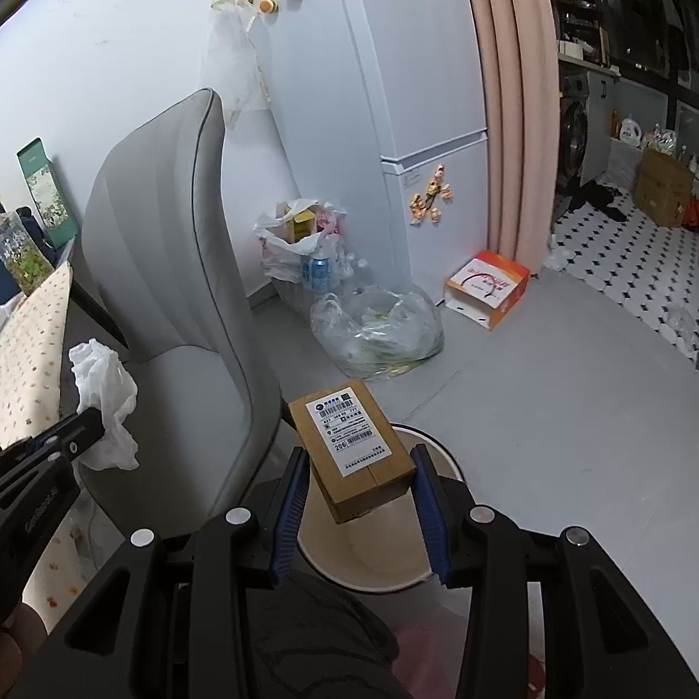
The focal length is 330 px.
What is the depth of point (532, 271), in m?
1.092
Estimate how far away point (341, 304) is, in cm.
93.5
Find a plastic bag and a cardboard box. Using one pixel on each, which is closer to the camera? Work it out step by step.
Plastic bag: at (373, 331), depth ≈ 90.1 cm
Cardboard box: at (361, 464), depth ≈ 10.8 cm
Depths: 10.8 < 90.1
Answer: cardboard box
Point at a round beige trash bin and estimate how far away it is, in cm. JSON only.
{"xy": [376, 551], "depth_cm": 55.3}
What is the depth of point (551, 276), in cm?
115.0
